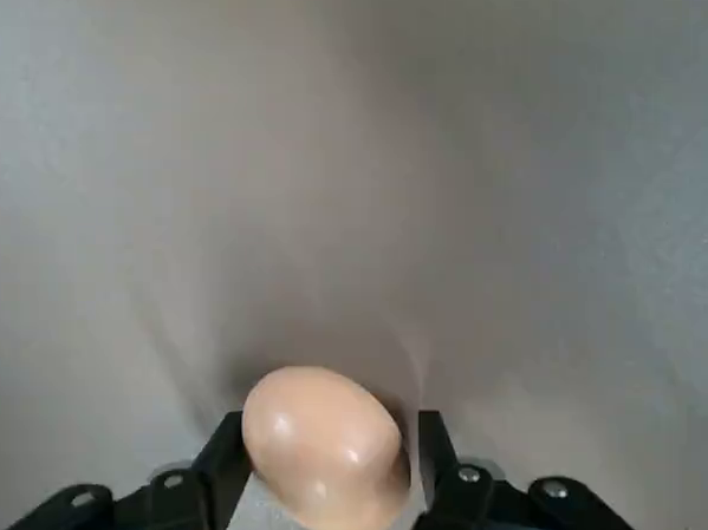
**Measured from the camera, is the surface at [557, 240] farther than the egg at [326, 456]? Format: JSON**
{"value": true}

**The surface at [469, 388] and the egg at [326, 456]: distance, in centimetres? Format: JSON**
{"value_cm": 5.8}

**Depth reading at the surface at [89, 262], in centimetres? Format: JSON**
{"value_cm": 17.0}

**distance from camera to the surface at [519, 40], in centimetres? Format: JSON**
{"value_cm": 16.9}

